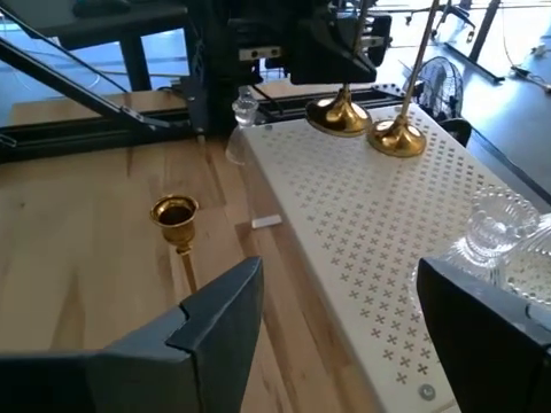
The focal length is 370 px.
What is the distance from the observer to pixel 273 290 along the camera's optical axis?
445 millimetres

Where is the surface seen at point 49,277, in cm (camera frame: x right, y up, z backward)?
(-26.0, -8.2, -45.7)

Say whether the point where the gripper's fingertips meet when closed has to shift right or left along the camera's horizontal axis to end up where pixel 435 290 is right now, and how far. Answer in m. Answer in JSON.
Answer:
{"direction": "right", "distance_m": 0.018}

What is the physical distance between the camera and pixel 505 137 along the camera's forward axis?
7.450 ft

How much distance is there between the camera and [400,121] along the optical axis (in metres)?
0.387

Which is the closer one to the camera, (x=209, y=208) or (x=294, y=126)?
(x=294, y=126)

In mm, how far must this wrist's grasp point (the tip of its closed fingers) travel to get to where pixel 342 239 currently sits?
194

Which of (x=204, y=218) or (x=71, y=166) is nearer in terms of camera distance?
(x=204, y=218)

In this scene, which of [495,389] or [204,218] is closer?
[495,389]

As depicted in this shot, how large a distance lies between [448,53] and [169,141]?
131.70 inches

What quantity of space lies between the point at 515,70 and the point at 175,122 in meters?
3.338

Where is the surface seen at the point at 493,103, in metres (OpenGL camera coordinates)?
(1.619, 0.766, -2.595)

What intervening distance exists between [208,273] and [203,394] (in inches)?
16.10

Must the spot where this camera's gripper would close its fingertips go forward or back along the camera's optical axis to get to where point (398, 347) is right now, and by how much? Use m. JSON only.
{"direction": "forward", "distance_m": 0.126}

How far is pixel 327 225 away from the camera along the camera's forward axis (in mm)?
307

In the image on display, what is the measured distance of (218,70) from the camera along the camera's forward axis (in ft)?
1.944

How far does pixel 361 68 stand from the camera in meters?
0.335

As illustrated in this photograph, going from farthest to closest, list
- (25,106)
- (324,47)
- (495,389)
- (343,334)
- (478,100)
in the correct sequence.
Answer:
(478,100) → (25,106) → (324,47) → (343,334) → (495,389)

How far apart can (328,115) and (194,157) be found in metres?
0.287

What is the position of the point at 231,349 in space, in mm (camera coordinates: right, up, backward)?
(-9, -29, -76)

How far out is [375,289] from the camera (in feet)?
0.866

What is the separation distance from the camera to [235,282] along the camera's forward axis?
8.6 centimetres

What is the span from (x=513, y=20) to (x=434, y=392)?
15.059ft

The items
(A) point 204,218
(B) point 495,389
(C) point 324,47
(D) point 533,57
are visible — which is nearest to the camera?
(B) point 495,389

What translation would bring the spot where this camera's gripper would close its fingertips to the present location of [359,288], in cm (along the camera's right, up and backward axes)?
(4.0, -4.1, -15.7)

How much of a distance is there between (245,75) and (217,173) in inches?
10.77

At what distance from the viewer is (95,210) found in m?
0.535
